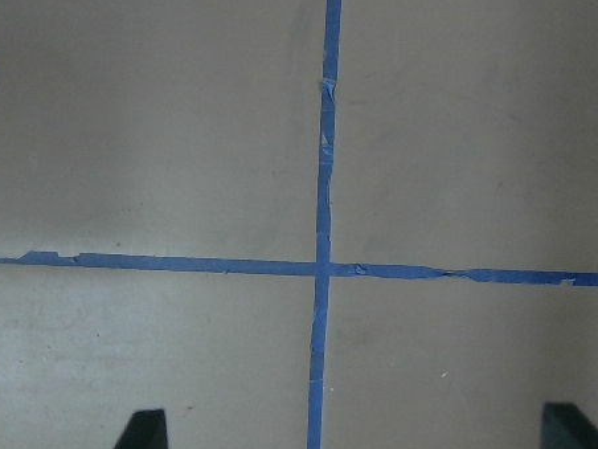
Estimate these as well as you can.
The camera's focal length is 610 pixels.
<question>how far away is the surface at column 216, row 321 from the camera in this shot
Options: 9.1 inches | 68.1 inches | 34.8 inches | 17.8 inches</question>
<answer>17.8 inches</answer>
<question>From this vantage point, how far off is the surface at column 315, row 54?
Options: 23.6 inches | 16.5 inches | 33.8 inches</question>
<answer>16.5 inches</answer>
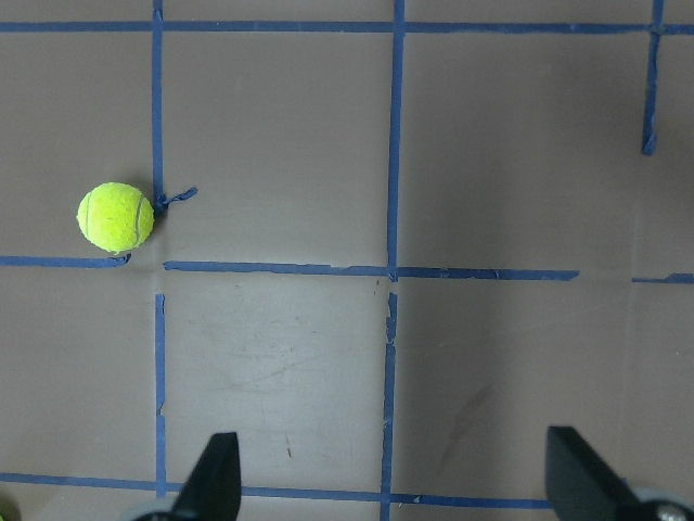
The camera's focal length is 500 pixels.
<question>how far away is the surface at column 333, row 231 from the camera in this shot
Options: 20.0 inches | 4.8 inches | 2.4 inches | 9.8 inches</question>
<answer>20.0 inches</answer>
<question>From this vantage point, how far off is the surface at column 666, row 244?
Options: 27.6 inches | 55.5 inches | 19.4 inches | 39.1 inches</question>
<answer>19.4 inches</answer>
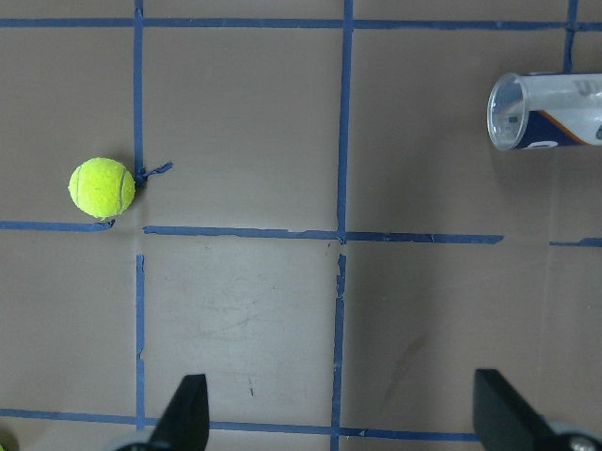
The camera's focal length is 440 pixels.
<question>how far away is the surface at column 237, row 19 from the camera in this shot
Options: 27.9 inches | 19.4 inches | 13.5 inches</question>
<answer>19.4 inches</answer>
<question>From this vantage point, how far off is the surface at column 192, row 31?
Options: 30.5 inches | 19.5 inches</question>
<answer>19.5 inches</answer>
